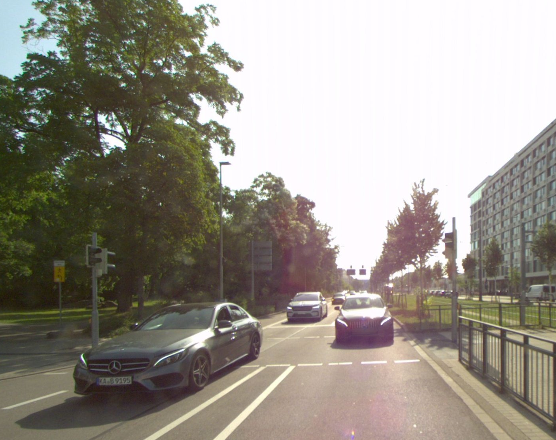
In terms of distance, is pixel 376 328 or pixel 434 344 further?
pixel 376 328

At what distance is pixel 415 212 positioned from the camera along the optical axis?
17.8m

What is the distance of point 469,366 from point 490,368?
3.42ft

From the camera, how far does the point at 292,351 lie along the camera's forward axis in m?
10.2

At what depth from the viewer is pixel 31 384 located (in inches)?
333

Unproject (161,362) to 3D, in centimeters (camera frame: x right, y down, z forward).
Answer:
(-167, 211, 560)

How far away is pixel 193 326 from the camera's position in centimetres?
891

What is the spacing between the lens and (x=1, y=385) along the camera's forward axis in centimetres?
847

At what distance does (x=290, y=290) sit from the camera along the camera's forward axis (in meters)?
42.6

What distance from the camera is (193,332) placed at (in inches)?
285

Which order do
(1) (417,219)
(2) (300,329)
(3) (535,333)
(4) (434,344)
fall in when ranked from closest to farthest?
(4) (434,344)
(3) (535,333)
(2) (300,329)
(1) (417,219)

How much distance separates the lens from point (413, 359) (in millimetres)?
7604

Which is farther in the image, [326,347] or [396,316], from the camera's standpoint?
[396,316]

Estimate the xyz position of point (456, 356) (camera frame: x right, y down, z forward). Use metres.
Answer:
(4.19, 3.12, 7.44)

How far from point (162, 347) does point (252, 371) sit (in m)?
2.42

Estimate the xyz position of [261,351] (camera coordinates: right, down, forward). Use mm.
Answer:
(-458, 3850, 10550)

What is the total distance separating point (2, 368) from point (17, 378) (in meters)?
1.53

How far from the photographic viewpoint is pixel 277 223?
30.8 m

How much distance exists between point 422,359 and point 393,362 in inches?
28.9

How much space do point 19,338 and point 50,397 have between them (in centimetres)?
1115

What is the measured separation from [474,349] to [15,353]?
13.7m

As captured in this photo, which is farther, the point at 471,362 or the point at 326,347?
the point at 326,347

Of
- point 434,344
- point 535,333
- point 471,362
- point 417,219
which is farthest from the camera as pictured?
point 417,219
